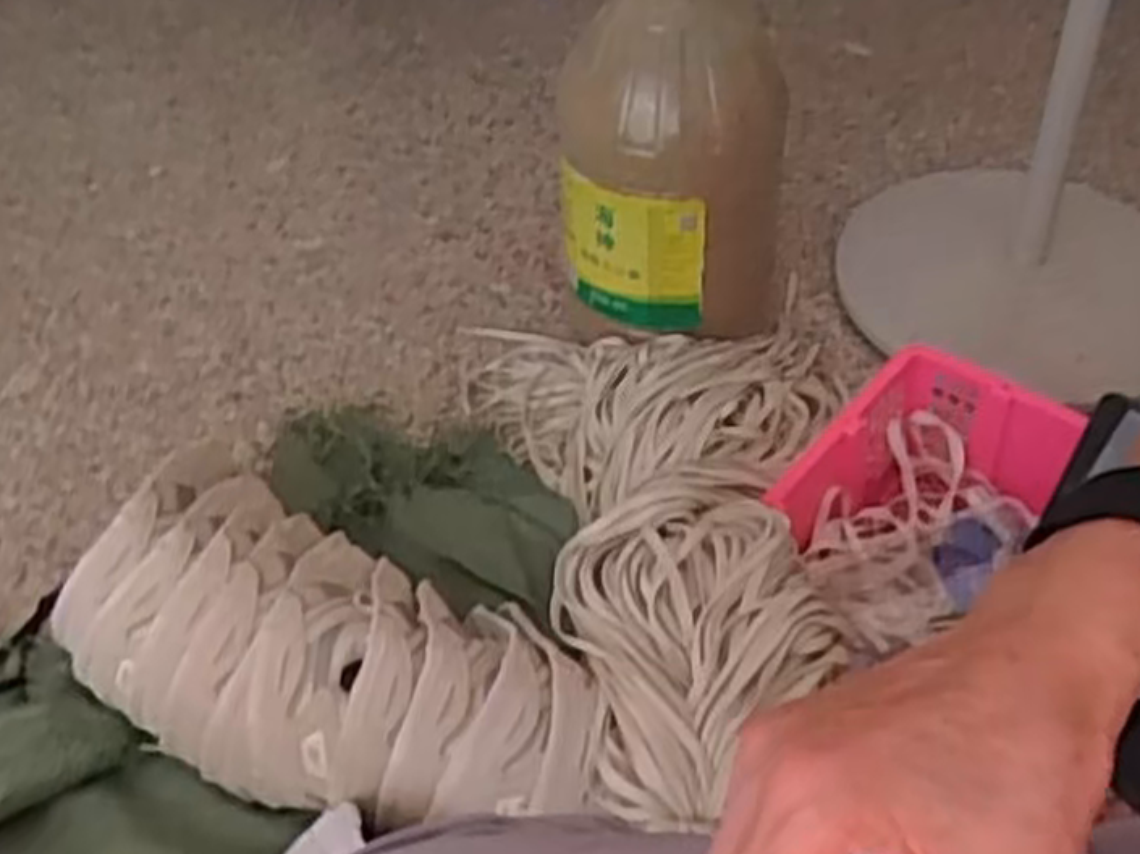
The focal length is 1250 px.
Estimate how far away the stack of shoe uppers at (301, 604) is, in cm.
84.8
